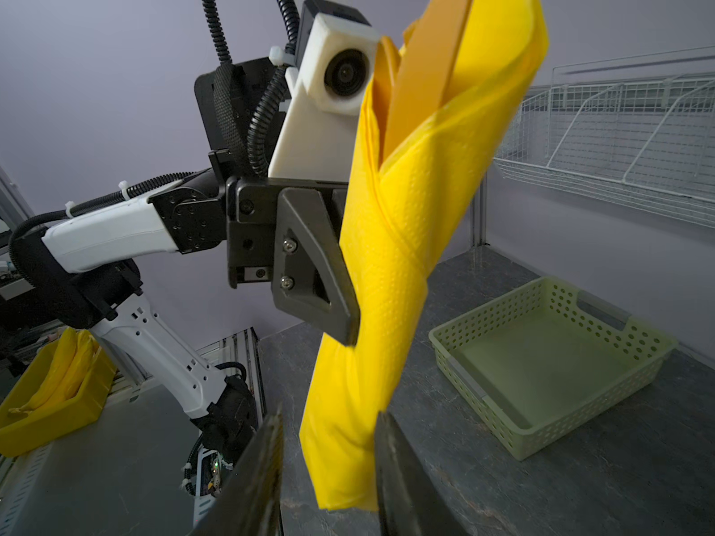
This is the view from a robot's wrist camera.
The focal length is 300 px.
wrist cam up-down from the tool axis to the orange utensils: Up: 9 cm
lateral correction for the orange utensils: Right
